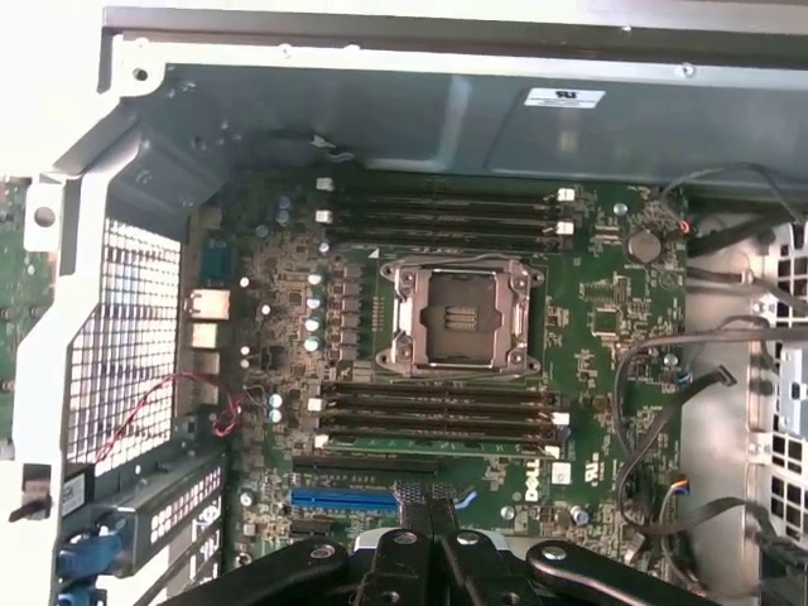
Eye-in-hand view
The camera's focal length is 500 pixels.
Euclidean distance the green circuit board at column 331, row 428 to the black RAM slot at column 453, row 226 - 149mm
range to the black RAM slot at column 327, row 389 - 309mm
